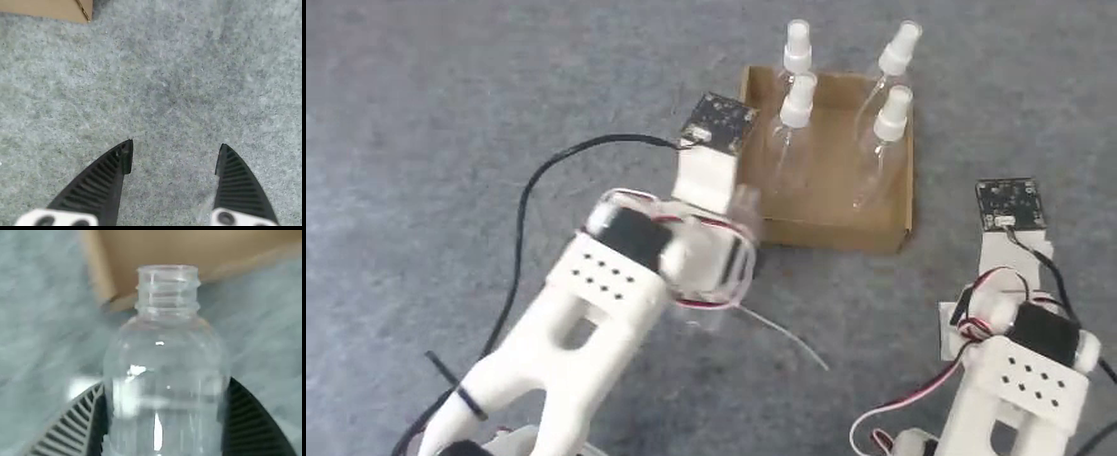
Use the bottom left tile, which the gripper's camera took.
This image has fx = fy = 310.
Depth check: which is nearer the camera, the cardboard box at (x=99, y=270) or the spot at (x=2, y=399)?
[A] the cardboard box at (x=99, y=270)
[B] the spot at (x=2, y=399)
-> A
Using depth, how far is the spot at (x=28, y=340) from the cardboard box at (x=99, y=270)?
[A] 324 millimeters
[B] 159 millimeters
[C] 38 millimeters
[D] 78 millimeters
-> D
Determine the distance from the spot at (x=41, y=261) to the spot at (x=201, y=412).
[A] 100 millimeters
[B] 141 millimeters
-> B
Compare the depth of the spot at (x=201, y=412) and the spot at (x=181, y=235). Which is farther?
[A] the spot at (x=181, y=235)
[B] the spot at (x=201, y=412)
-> A
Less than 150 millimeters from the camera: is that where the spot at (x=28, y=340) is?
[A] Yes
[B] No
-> B
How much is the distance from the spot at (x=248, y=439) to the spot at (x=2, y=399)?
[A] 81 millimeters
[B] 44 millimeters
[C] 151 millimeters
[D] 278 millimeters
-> C
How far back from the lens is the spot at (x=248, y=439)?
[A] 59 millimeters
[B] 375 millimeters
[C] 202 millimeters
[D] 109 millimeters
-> D
